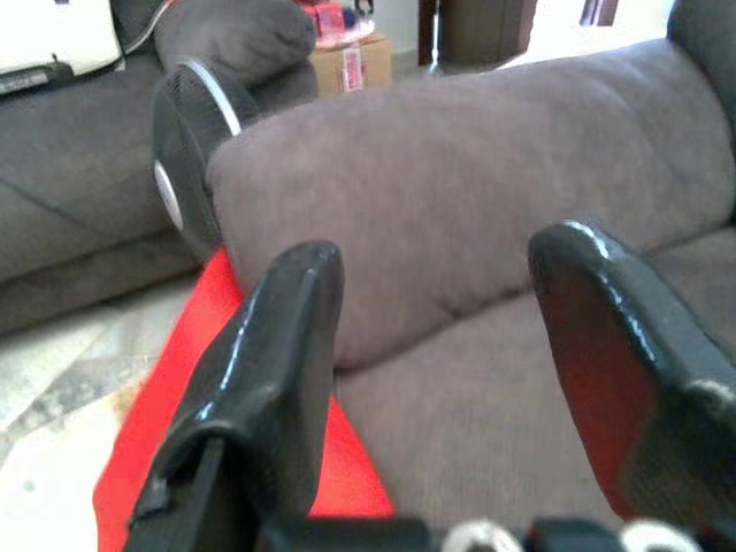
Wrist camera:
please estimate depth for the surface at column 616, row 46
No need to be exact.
22in.
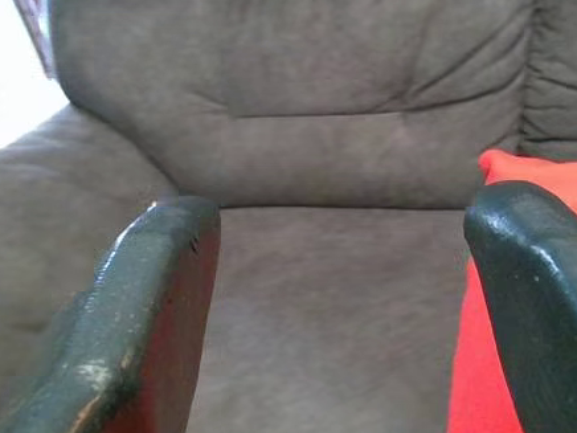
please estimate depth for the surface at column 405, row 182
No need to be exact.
26in.
